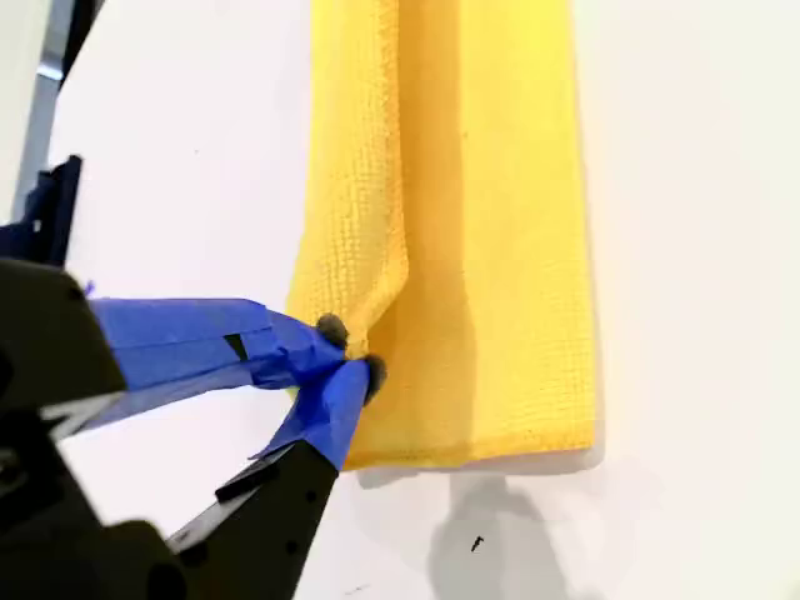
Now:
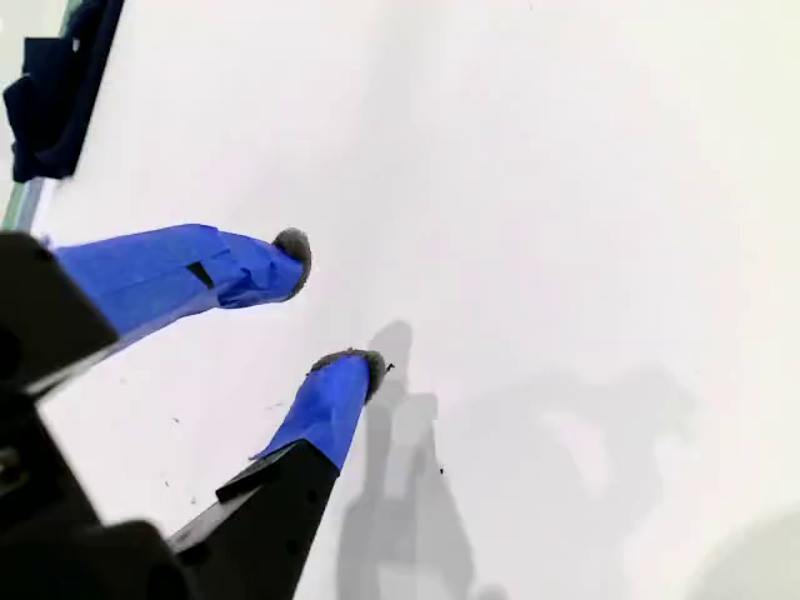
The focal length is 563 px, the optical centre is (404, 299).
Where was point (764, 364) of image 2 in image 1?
out of view
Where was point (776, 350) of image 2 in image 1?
out of view
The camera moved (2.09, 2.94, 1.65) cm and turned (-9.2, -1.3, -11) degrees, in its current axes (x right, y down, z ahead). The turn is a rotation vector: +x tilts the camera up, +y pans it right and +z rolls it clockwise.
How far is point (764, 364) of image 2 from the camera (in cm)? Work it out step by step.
In image 1: out of view, so can't triangulate
Depth ≈ 10.6 cm
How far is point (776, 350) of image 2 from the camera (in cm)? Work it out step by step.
In image 1: out of view, so can't triangulate
Depth ≈ 10.5 cm
